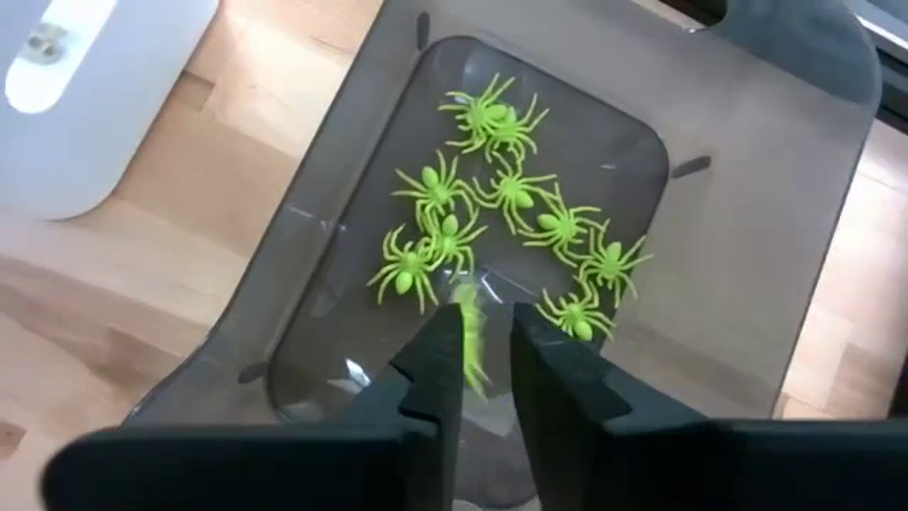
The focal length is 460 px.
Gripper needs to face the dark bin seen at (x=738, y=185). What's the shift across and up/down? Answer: Correction is 11.3 cm to the right and 1.4 cm up.
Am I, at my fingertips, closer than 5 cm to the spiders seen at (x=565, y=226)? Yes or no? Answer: No.
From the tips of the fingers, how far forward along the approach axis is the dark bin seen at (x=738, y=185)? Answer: That'd be 9.9 cm.
